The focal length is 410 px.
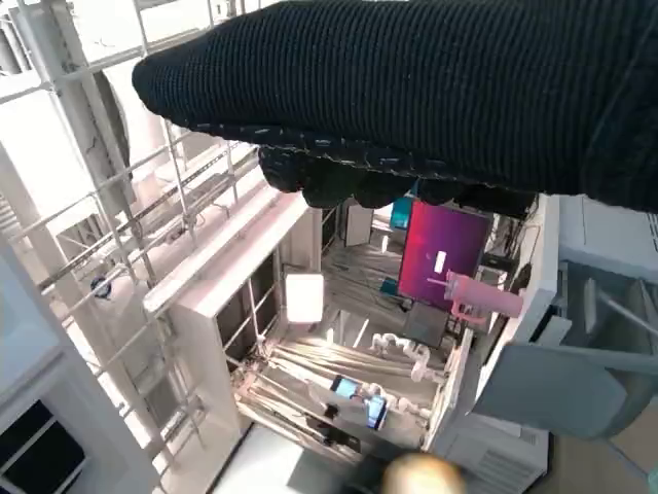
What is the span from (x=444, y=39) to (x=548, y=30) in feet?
0.04

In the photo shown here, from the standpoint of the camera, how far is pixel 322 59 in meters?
0.07

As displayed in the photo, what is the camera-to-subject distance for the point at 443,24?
59mm

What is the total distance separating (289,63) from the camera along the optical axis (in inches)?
2.69

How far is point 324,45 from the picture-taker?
65 mm

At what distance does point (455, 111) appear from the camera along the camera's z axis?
0.198 feet

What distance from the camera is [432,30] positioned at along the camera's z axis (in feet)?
0.20

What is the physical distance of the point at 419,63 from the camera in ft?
0.20

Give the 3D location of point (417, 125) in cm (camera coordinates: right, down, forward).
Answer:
(1.4, -1.9, 6.4)

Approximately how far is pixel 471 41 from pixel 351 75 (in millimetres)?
18

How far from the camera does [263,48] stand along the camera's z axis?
70 millimetres

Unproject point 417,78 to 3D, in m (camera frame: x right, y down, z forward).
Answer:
(0.013, -0.025, 0.061)

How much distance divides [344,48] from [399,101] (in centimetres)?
1.2

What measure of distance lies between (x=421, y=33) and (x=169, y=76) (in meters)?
0.05

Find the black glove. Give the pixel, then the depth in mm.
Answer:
(432, 93), 61 mm
